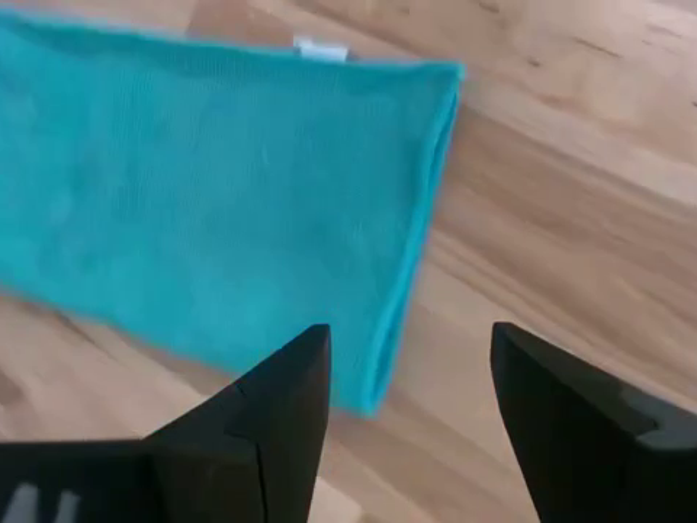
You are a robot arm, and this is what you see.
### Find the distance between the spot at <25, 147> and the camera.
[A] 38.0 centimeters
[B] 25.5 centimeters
B

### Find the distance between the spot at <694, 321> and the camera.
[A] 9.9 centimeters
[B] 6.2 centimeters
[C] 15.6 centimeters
C

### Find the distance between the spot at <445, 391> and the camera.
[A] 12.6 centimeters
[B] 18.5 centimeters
B

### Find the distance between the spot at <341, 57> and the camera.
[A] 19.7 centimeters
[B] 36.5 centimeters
A

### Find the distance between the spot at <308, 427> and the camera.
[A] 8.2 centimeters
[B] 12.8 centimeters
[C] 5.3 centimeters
A

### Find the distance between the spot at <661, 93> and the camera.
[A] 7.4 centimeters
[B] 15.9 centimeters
B

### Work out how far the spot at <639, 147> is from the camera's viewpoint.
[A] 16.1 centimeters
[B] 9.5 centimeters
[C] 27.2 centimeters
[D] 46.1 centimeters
A

